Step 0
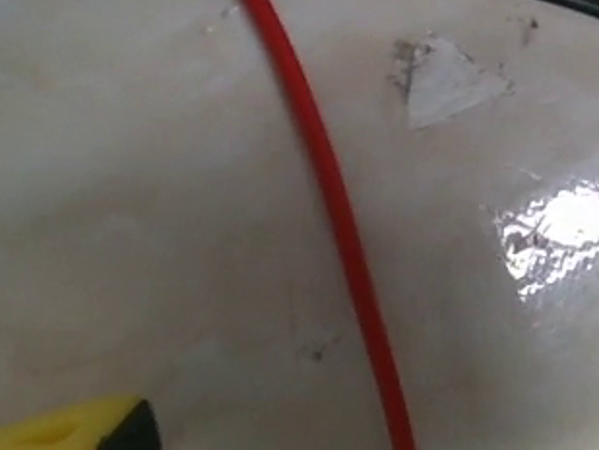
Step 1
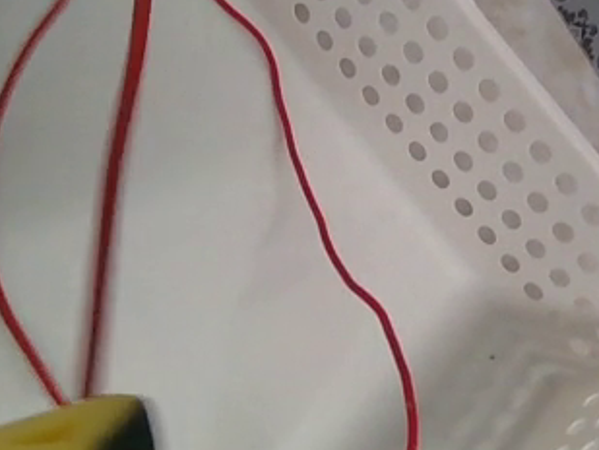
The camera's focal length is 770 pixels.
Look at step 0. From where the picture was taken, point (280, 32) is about 9.9 centimeters away.
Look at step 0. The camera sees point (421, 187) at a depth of 10.6 centimeters.
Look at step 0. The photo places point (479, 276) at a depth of 11.0 centimeters.
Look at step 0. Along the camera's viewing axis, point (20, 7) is 9.5 centimeters out.
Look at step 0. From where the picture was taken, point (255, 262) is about 10.5 centimeters away.
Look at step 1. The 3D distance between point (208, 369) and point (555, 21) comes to 29.7 centimeters.
